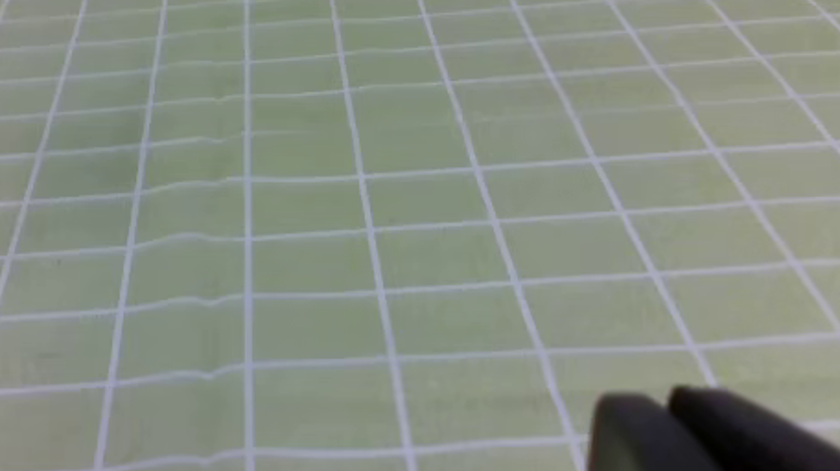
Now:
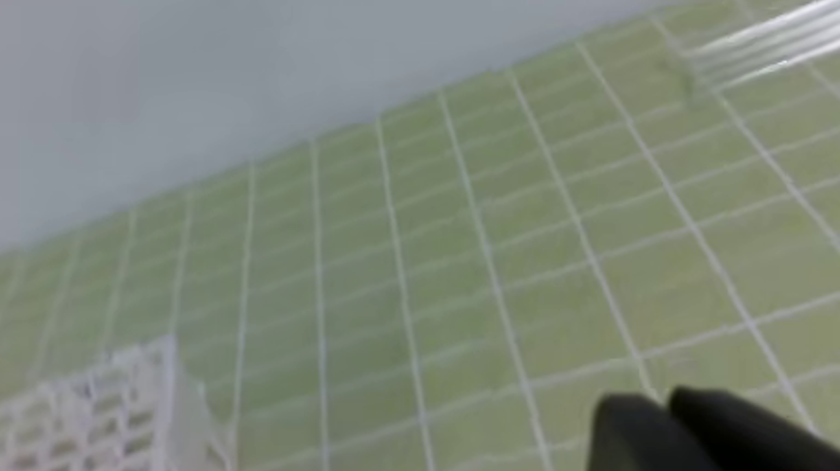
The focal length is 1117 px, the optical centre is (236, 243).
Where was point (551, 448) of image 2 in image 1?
[255, 238]
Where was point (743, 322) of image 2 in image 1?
[469, 167]
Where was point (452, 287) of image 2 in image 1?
[202, 88]
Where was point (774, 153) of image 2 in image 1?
[540, 40]
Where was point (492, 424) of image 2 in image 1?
[204, 209]
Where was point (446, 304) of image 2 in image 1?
[192, 101]
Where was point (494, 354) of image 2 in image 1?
[226, 151]
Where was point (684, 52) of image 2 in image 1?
out of view
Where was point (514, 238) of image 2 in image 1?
[278, 59]
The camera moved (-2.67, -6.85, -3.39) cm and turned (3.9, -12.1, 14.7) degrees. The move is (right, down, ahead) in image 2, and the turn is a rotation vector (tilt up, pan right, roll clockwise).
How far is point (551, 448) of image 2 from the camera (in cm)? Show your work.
Same point in image 1: (255, 238)
Lens distortion: small
Corrected for the turn = (255, 238) rotated by (-3.9, 12.1, -14.7) degrees = (501, 279)
Disparity in y = 279 - 448 = -169 px
Pixels from centre = 279 - 243 = 36 px
Depth = (focal length * move down - pixels from centre * move ahead) / disparity = (1117 * (-6.85) - 36 * (-3.39)) / (-169) = (-7651.45 - (-122.04)) / (-169) = -7529.41 / (-169) = 44.6 cm
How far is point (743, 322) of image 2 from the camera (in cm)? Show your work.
Same point in image 1: (469, 167)
Lens distortion: small
Corrected for the turn = (469, 167) rotated by (-3.9, 12.1, -14.7) degrees = (707, 148)
Disparity in y = 148 - 322 = -174 px
Pixels from centre = 148 - 243 = -95 px
Depth = (focal length * move down - pixels from centre * move ahead) / disparity = (1117 * (-6.85) - (-95) * (-3.39)) / (-174) = (-7651.45 - 322.05) / (-174) = -7973.5 / (-174) = 45.8 cm
